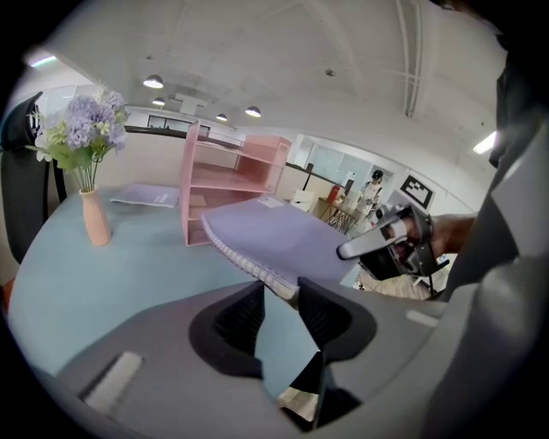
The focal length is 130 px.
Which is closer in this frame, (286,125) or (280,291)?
(280,291)

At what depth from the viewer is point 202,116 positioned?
4.78 m

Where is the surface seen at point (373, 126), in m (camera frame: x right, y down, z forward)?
(2.672, -2.484, 2.579)

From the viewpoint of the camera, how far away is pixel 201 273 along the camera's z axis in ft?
0.77

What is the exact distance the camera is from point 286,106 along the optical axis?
3.95 meters

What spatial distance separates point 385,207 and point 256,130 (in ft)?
21.06

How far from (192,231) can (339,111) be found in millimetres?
4719

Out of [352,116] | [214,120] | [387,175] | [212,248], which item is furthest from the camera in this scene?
[214,120]

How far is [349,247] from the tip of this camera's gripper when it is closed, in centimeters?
11.8

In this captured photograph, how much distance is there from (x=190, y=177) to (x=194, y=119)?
7506mm

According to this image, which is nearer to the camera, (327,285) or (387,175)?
(327,285)

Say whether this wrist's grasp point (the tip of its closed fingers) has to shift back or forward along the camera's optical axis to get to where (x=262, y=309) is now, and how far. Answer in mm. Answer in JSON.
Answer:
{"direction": "back", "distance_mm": 21}

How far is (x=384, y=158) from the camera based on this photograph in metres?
2.68

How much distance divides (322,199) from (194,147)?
1.92m

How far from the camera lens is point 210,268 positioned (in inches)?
10.03

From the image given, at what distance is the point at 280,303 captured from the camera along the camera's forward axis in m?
0.24

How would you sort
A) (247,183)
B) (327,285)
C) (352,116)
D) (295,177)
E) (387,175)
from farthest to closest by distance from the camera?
(387,175), (352,116), (295,177), (247,183), (327,285)

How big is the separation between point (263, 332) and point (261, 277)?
164 mm

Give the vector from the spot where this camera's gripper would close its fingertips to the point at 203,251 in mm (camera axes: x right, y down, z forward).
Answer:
(-187, 33, 178)

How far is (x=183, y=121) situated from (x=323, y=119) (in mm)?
6248

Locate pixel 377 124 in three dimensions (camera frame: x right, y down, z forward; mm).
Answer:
(2765, -2509, 2488)

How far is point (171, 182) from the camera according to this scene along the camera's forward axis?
0.52 metres

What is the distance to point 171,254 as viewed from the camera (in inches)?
9.46

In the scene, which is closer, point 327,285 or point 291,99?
point 327,285

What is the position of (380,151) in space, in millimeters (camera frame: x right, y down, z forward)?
(2808, -1767, 2673)

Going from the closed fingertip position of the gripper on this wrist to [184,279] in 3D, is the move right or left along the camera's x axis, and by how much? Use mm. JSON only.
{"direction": "left", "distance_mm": 188}

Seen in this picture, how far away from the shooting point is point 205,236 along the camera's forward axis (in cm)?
33.0
